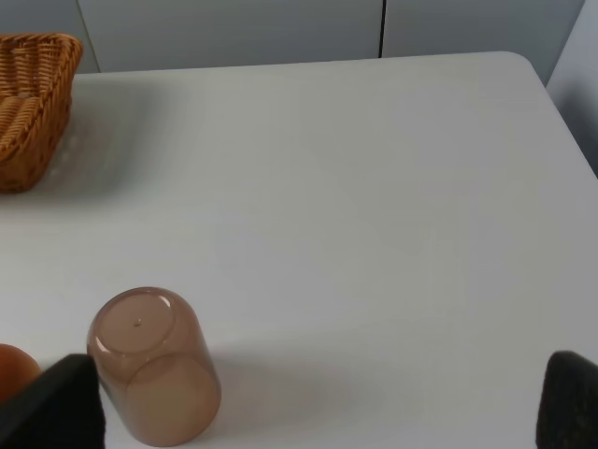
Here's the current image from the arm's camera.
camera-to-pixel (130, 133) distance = 591 mm
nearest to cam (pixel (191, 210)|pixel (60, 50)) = Pixel (191, 210)
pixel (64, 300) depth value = 451 mm
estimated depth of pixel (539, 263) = 463 mm
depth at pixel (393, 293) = 445 mm
